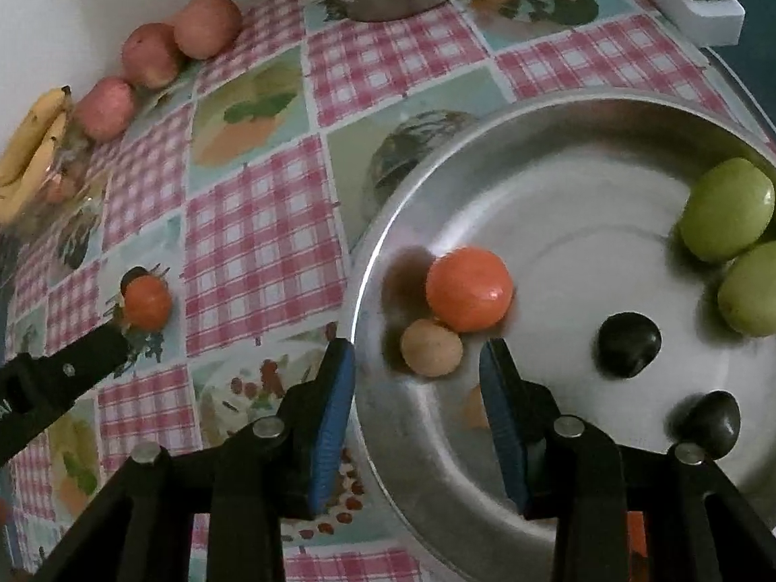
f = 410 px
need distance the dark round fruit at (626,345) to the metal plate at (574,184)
86 mm
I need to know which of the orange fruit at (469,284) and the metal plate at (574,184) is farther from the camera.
the metal plate
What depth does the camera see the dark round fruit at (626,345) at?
143 mm
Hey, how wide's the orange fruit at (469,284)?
35 mm
